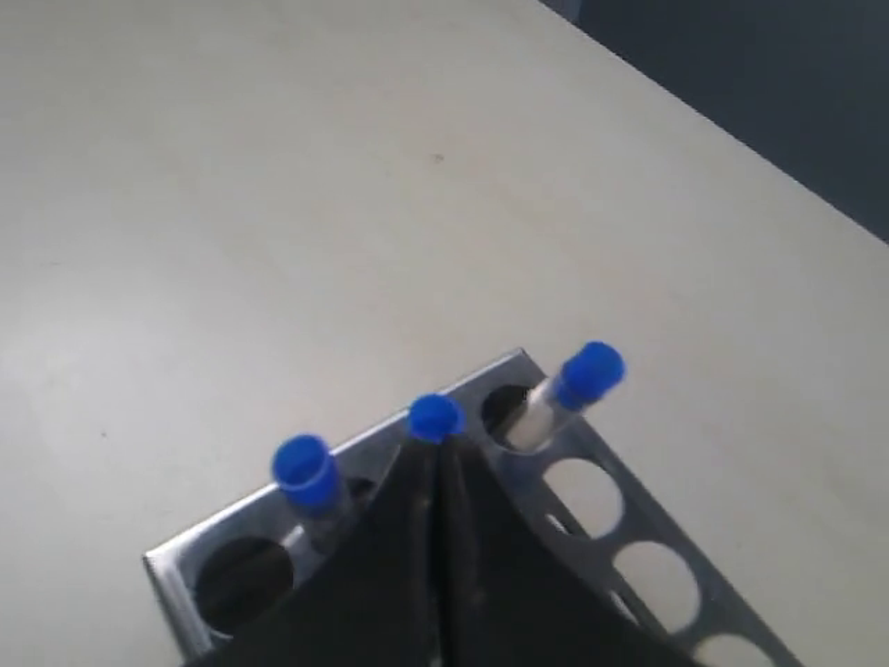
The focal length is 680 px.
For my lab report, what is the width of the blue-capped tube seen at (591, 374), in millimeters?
11
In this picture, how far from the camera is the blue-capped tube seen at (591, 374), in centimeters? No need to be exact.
16
